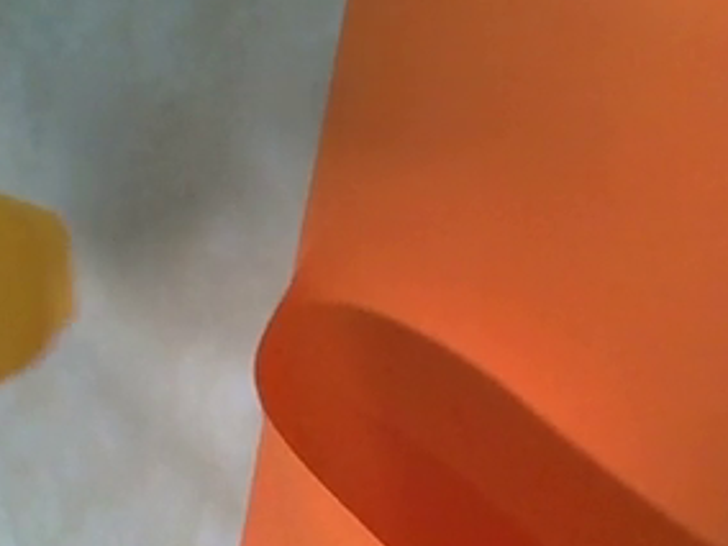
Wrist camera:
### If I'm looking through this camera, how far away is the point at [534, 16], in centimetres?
Looks like 12.7 centimetres.

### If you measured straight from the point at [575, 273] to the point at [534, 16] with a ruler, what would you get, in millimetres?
Around 33 millimetres, point to point.

